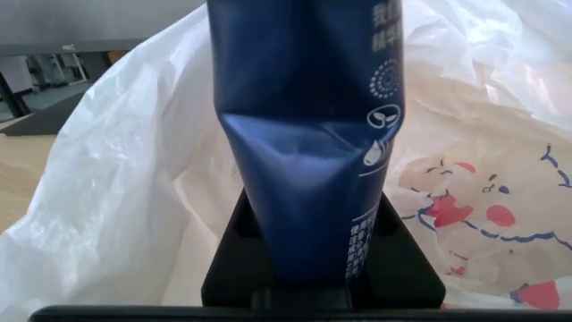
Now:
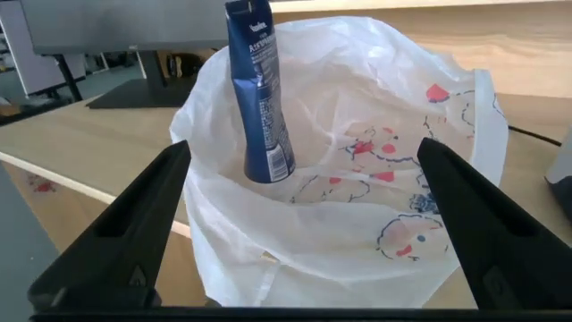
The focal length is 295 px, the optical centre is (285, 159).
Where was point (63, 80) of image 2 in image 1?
[0, 95]
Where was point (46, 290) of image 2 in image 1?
on the gripper
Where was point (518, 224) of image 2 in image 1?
on the gripper
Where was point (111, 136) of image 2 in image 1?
[18, 183]
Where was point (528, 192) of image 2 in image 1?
out of view
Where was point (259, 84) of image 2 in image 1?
moved
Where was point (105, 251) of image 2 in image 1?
on the gripper
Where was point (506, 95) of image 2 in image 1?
out of view
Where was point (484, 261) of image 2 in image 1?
on the gripper
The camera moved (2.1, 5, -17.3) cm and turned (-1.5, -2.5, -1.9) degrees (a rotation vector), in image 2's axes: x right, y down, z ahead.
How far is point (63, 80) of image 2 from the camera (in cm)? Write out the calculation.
Match in image 1: (0, 95)
Lens distortion: small
With the camera's turn undone = (0, 95) rotated by (1.5, 2.5, 1.9) degrees = (25, 81)
Parallax in x = 25 − 63 = -38 px
Pixels from centre = 25 − 285 = -260 px
Depth = (focal length × move right − pixels from centre × move ahead) ÷ parallax = (295 × 2.1 − (-260) × (-17.3)) ÷ (-38) = (619.5 − 4498) ÷ (-38) = -3878.5 ÷ (-38) = 102.1 cm
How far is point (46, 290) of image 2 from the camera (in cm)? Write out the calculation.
Match in image 1: it moves with the camera, so can't triangulate
Depth by eye ≈ 5.8 cm
